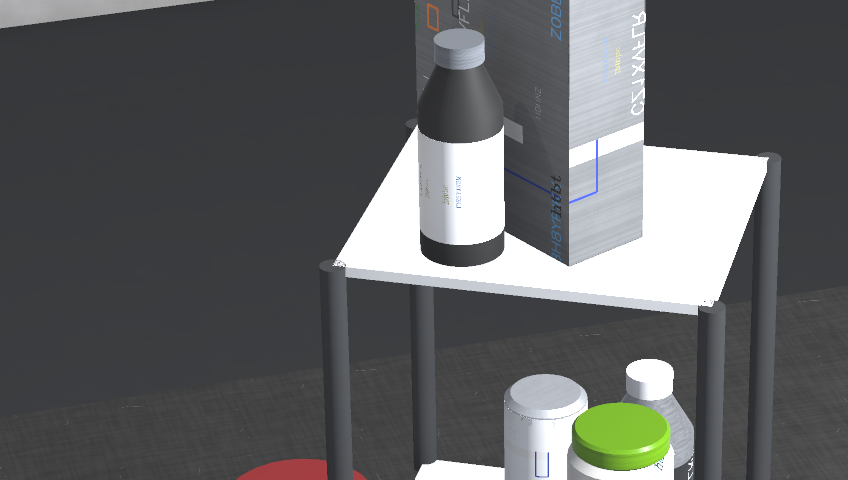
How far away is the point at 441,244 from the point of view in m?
1.991

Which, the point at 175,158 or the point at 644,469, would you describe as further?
the point at 175,158

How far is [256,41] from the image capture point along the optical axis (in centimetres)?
470.1

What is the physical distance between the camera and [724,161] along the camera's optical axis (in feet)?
6.935

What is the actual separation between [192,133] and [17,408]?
0.732 m

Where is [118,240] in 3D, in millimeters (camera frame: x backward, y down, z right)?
(-4172, 1, -384)

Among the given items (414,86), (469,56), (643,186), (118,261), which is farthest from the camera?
(414,86)

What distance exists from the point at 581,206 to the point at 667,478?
0.631 ft

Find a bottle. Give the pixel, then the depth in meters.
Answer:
(460, 155), 1.960 meters

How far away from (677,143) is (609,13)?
2.461m

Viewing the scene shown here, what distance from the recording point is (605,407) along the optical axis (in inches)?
81.80

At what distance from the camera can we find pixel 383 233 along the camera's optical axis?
2035mm

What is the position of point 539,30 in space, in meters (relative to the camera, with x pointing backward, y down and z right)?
(-1.941, -0.123, 0.068)

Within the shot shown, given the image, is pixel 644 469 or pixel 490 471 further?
pixel 490 471

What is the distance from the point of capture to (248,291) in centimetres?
404.6

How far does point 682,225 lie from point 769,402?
0.208 meters

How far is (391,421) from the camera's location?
234.9 centimetres

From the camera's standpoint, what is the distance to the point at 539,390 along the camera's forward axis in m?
2.106
